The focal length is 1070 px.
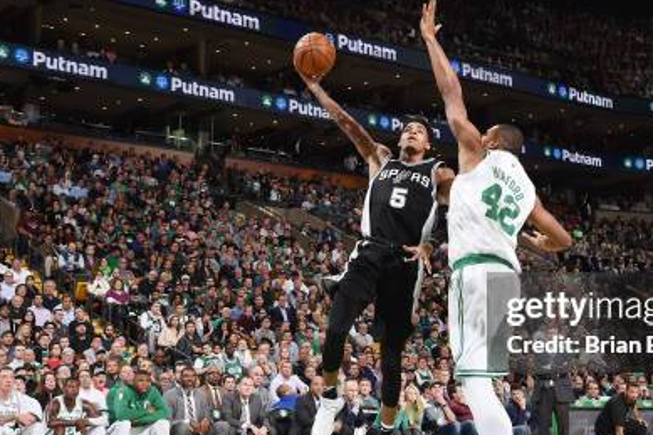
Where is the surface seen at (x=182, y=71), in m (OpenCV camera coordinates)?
(-4.17, -4.24, 31.42)

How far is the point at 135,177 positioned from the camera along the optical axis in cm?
2504

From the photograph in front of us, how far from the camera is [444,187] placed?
23.2ft

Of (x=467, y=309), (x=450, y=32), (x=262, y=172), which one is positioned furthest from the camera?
(x=450, y=32)

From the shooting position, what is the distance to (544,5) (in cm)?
4395

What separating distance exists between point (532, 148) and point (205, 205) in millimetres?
16014

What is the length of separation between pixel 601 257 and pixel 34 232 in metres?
19.2

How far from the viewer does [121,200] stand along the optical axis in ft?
75.4

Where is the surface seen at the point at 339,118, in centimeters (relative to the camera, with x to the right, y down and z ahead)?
(9, -67, 723)

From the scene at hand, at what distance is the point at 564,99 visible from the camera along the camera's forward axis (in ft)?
122

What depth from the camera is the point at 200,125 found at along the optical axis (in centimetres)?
3294

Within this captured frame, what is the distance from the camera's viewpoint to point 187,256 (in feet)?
68.1

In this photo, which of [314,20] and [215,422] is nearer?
[215,422]

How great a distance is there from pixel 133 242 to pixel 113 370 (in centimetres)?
799

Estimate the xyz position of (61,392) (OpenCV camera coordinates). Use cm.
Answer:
(-297, 196, 1228)

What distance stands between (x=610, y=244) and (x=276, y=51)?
12955 mm

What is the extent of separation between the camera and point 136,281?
63.0 ft

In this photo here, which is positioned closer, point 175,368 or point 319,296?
point 175,368

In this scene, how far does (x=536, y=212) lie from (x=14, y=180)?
18106 millimetres

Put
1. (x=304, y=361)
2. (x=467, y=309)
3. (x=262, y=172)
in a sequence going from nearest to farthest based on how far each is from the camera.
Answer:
(x=467, y=309) < (x=304, y=361) < (x=262, y=172)

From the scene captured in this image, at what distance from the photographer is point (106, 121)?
33.3 meters

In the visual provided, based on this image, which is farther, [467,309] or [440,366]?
[440,366]

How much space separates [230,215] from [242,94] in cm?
684
